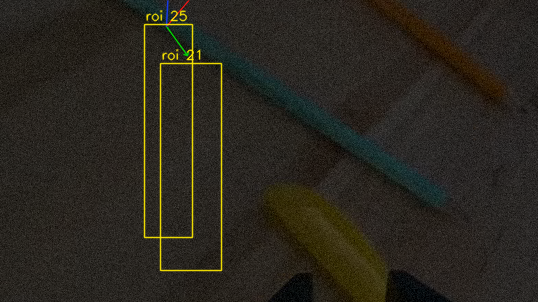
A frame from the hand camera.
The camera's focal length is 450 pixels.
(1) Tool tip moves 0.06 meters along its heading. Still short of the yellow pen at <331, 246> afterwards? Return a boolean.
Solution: false
